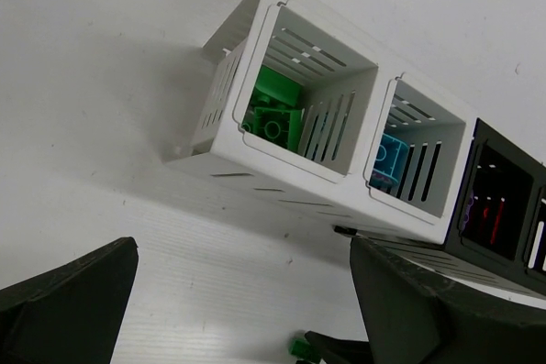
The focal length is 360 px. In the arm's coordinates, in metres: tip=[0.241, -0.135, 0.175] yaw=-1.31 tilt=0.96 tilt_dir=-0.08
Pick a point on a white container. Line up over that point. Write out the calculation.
White container: pixel (349, 63)
Going straight down, the gripper lands at: (162, 224)
Error right in the image ~ 0.097 m
Error up in the image ~ 0.108 m
Image right, in the arm's axes = (cos(yaw), sin(yaw)) = (cos(-1.31), sin(-1.31)) = (0.258, -0.966)
Image up, in the arm's axes = (-sin(yaw), cos(yaw)) = (0.966, 0.258)
Move = error right * image right + error up * image up = 0.097 * (0.258, -0.966) + 0.108 * (0.966, 0.258) = (0.129, -0.066) m
Target = tip + move = (0.241, -0.135) + (0.129, -0.066) = (0.370, -0.201) m
Length of the move = sqrt(0.129**2 + (-0.066)**2) = 0.145 m
Lined up before moving (within 0.02 m)? 0.145 >= 0.02, so no
